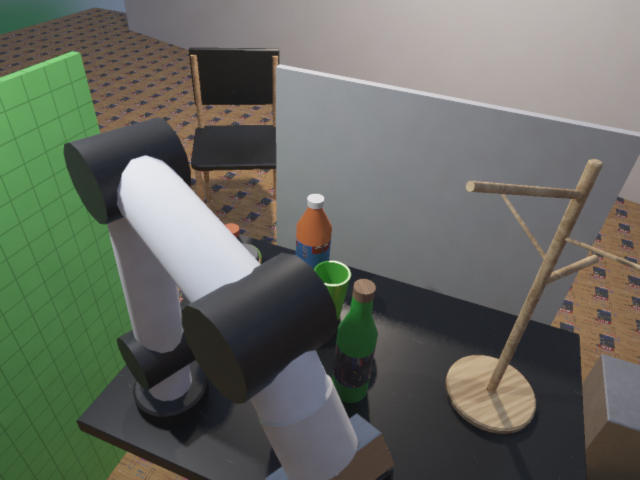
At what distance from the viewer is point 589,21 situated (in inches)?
105.99

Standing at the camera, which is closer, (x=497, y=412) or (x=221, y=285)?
(x=221, y=285)

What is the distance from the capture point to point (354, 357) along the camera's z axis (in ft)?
2.319

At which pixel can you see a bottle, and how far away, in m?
(314,233), 0.874 m

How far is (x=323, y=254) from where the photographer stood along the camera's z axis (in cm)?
90.8

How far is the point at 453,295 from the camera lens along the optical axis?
4.133 ft

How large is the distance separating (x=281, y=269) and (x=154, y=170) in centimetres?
16.9

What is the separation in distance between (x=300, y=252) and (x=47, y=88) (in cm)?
59.1

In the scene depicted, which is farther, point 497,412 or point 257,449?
point 497,412

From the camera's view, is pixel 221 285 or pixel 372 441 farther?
pixel 372 441

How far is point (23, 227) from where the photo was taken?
3.203 ft

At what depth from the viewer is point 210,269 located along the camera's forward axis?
38.5 centimetres

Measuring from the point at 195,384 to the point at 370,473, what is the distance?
15.93 inches

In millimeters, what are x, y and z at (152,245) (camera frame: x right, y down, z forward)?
(-147, 5, 423)

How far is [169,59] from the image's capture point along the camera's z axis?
457.3 cm

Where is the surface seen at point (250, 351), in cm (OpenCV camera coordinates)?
(-4.8, 7.8, 33.6)

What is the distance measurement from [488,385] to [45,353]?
0.978 m

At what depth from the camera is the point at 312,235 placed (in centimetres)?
87.4
